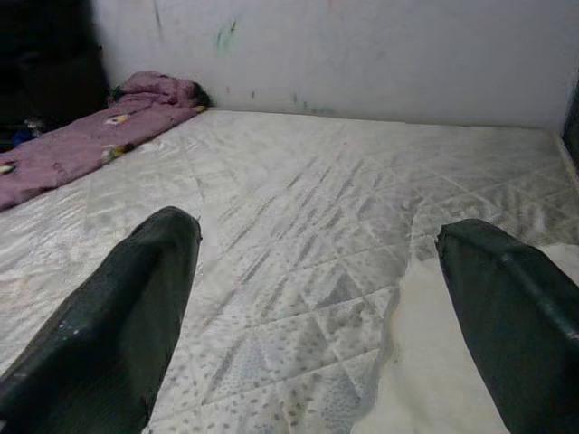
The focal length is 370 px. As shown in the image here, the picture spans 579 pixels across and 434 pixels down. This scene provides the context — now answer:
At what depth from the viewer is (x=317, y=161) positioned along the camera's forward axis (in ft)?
3.418

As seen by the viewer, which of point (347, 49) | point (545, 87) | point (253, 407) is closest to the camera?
point (253, 407)

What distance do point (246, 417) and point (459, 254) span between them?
0.443 m

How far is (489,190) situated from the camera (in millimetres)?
837

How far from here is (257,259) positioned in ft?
2.296

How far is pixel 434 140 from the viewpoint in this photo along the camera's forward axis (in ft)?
3.573

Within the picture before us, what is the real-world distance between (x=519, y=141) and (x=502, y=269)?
3.731 ft

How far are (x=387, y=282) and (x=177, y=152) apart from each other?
2.733ft

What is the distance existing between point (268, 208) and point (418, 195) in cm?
34.7

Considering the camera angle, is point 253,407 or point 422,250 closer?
point 253,407

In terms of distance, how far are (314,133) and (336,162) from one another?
0.241 m

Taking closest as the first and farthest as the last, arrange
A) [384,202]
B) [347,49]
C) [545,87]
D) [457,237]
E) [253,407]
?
1. [457,237]
2. [253,407]
3. [384,202]
4. [545,87]
5. [347,49]

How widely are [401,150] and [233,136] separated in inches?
22.11

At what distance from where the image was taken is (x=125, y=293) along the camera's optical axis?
0.061 metres

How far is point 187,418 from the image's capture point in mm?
454

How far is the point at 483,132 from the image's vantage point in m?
1.102

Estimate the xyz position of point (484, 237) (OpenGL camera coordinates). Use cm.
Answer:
(4.5, -0.6, -8.6)

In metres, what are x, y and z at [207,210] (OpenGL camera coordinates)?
(-0.198, 0.005, -0.867)

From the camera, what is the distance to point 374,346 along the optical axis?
523mm

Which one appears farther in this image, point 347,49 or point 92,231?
point 347,49

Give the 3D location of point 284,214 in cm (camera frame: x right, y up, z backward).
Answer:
(-1.6, -0.5, -82.2)

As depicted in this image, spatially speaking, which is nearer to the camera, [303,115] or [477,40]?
[477,40]

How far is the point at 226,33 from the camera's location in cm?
138.3
